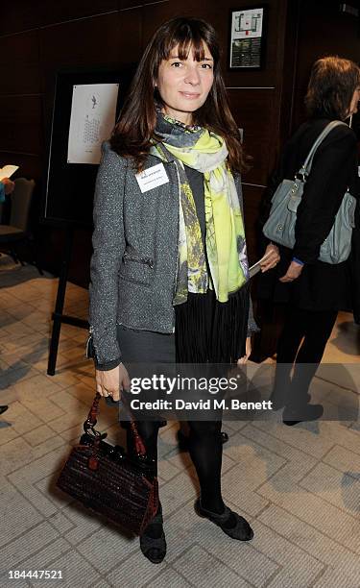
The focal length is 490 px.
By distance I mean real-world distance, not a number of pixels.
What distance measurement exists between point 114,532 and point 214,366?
0.76 m

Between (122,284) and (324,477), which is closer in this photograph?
(122,284)

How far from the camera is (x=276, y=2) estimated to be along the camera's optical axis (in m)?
2.51

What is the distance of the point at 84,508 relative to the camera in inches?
76.4

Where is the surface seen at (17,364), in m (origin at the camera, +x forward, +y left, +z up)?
(3.07, 1.01, -0.44)

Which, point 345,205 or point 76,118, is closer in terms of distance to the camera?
point 345,205

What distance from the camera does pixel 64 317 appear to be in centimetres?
276

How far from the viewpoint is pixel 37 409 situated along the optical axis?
8.46ft

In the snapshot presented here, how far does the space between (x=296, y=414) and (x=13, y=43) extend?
424 centimetres

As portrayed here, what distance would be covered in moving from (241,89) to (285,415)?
1812 mm

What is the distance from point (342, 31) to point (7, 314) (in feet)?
9.91

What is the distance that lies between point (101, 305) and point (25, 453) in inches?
47.8

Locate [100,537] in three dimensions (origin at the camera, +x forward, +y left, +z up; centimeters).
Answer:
(180, 29, -89)

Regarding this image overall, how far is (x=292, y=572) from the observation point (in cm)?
168

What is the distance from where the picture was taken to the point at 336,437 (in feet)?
7.84

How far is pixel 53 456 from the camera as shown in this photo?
222 cm

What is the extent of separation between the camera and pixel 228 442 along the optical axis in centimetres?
235

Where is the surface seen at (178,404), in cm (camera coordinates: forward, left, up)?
(164, 1, -37)

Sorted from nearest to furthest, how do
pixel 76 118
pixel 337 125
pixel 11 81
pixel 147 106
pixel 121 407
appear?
pixel 147 106 → pixel 121 407 → pixel 337 125 → pixel 76 118 → pixel 11 81

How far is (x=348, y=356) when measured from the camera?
3242 millimetres

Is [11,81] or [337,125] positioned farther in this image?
[11,81]

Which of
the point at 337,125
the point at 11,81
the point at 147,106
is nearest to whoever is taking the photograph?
the point at 147,106

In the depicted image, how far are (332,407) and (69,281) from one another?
2737 mm
